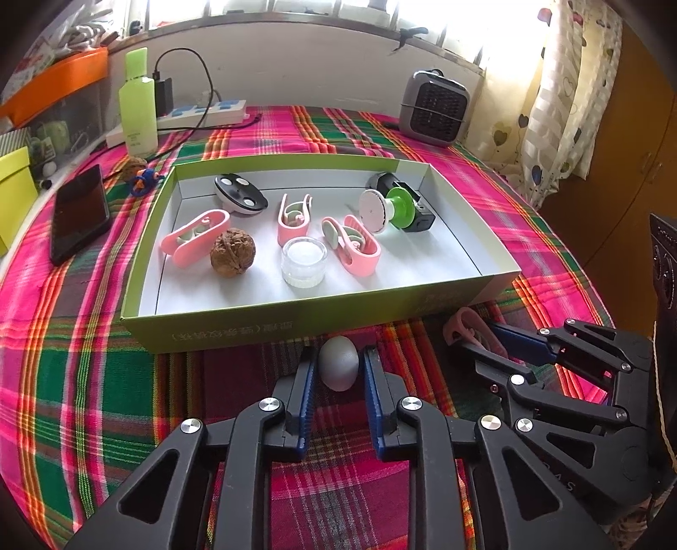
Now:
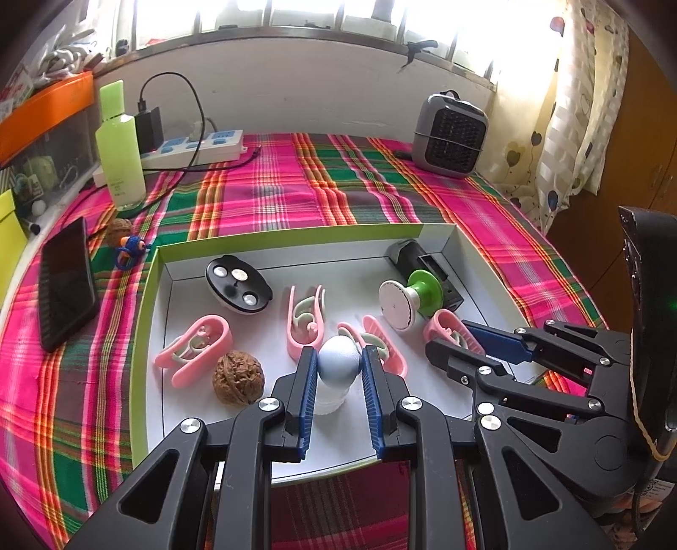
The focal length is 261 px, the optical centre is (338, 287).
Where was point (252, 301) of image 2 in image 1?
[250, 204]
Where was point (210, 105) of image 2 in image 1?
[217, 80]
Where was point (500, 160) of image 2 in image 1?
[488, 139]
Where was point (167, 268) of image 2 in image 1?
[179, 185]
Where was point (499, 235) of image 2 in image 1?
[477, 189]
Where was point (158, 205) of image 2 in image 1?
[169, 154]
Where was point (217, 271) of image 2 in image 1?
[223, 181]
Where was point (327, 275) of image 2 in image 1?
[315, 195]
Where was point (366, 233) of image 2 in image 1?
[349, 163]
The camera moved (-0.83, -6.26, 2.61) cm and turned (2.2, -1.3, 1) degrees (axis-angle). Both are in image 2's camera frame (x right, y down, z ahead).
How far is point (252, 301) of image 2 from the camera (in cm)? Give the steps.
Same point in image 1: (250, 204)
Lens distortion: too large to triangulate
Depth ≈ 15.6 cm
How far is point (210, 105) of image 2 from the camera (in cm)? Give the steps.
Same point in image 1: (217, 80)
Lens distortion: too large to triangulate
Depth ≈ 37.7 cm
